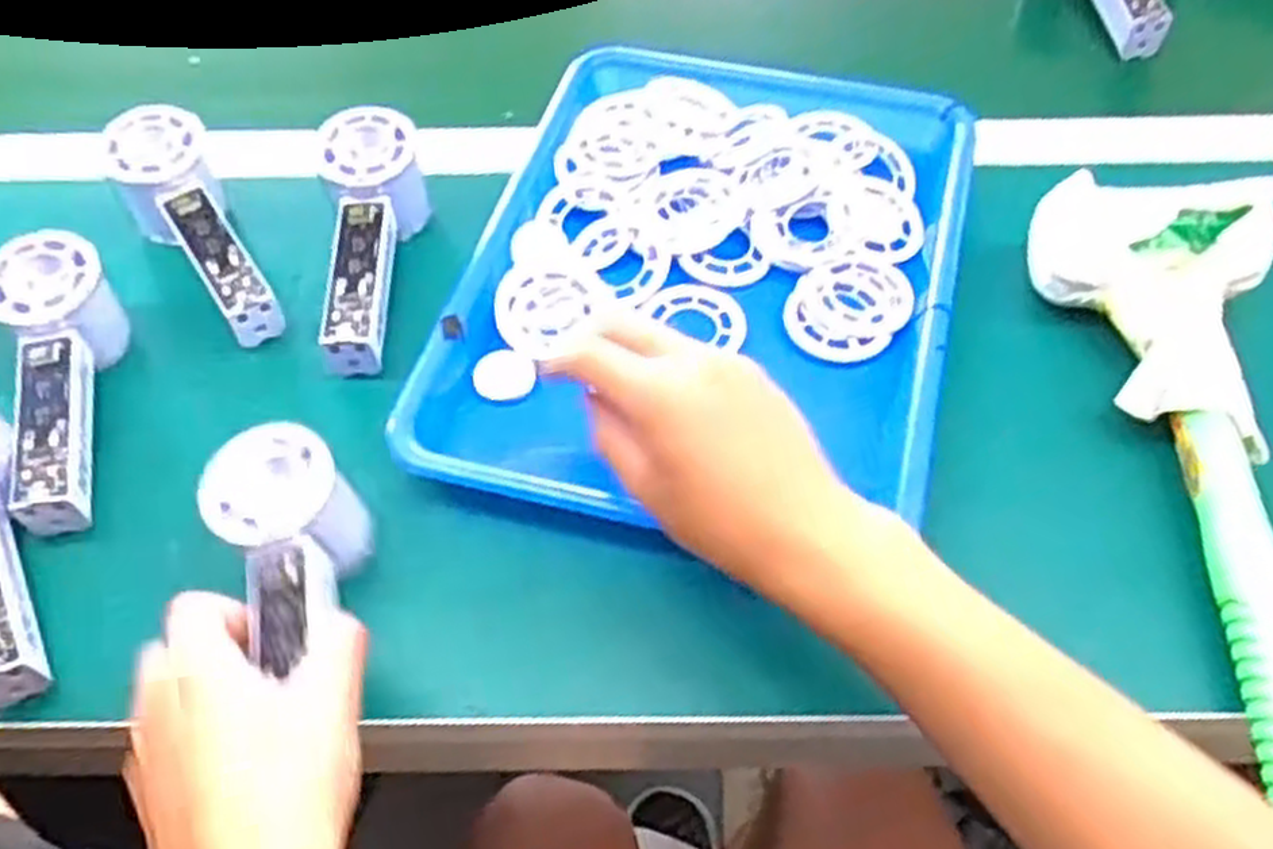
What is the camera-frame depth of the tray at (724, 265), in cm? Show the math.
Edge pixels: (389, 415), (938, 412)
Real span across the view ≈ 30.5 cm
Span in pixels = √((938 − 389)² + (415 − 412)²) = 549 px
Focal length ≈ 1060 px
Depth = focal length × real span / span in pixels = 1060 × 30.5 / 549 = 58.9 cm
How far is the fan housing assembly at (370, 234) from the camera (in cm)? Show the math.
Edge pixels: (374, 105), (376, 376)
Real span across the view ≈ 14.6 cm
Span in pixels = √((376 − 374)² + (376 − 105)²) = 271 px
Depth = focal length × real span / span in pixels = 1060 × 14.6 / 271 = 57.1 cm
